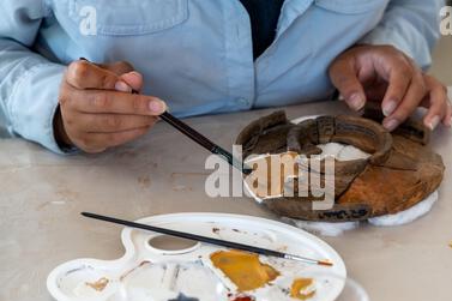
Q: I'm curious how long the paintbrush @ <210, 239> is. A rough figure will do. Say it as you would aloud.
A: nineteen centimetres
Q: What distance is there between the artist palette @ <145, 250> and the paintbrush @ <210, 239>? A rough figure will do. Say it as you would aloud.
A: five centimetres
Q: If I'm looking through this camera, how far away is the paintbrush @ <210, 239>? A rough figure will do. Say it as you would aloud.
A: eighty-five centimetres
